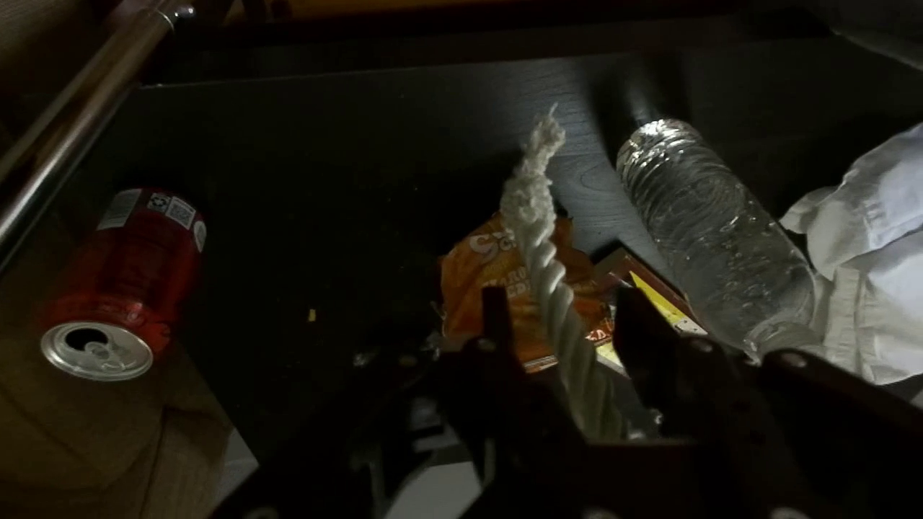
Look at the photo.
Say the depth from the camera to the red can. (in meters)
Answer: roughly 0.307 meters
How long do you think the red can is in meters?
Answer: roughly 0.125 meters
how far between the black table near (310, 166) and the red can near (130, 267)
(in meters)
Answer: roughly 0.128 meters
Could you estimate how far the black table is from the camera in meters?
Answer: roughly 0.370 meters
